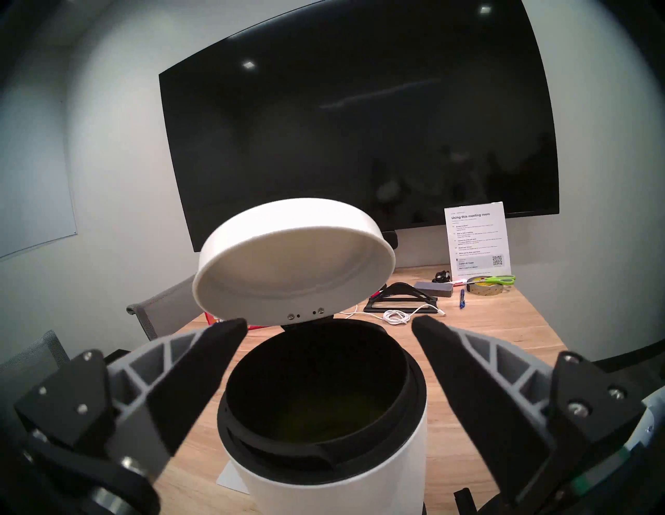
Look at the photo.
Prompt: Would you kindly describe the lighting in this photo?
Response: Indoor lighting, with dark corners

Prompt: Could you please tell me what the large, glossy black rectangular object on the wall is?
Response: It is a large wall-mounted display screen that appears to be turned off.

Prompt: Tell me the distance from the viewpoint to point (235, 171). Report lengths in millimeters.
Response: 1103

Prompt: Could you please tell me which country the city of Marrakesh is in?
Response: Morocco

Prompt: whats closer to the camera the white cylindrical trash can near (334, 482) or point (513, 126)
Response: white cylindrical trash can near (334, 482)

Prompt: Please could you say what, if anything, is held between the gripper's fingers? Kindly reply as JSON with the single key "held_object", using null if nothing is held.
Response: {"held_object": null}

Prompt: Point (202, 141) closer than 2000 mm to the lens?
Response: Yes.

